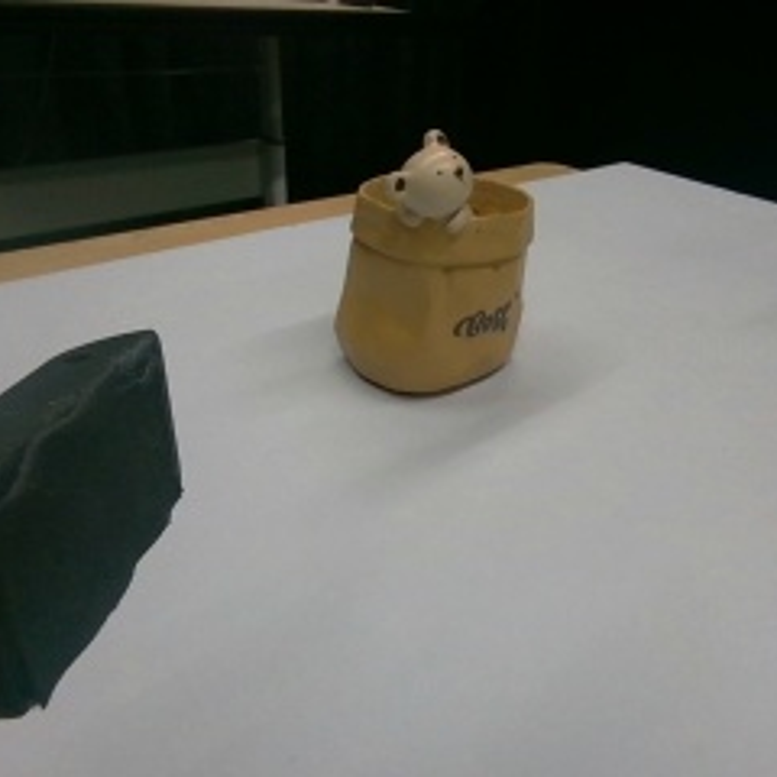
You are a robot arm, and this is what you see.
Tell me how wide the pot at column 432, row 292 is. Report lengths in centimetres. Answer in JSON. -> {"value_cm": 7.4}
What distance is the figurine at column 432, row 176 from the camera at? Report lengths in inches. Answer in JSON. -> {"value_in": 9.9}
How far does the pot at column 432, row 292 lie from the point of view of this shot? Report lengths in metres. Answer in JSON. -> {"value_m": 0.279}
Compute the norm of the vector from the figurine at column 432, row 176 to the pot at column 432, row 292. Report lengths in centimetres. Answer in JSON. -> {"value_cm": 4.7}
